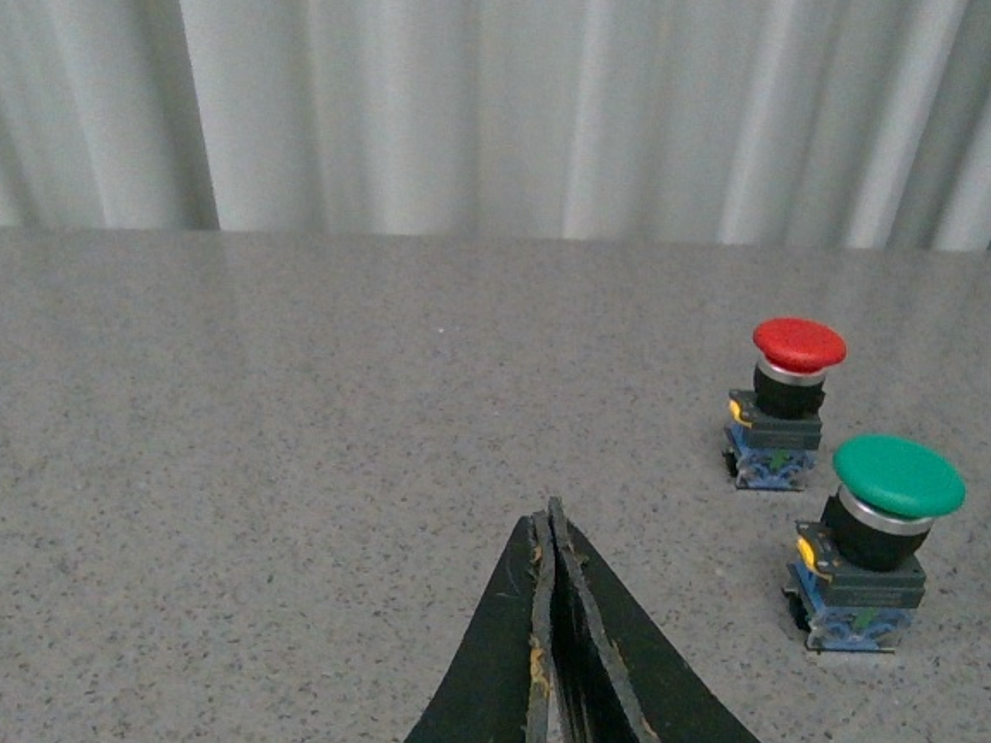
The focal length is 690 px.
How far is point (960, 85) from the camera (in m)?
0.557
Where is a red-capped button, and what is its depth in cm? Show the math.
Location: (802, 347)
Edge pixels: (757, 345), (845, 345)
Size in the image = 845 − 757 = 88 px
True size ≈ 3.7 cm
Depth = focal length × true size ÷ size in the image = 690 × 3.7 ÷ 88 = 29.0 cm
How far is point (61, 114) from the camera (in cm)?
59.5
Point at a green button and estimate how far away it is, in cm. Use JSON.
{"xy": [893, 473], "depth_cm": 21.6}
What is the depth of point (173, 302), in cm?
51.0
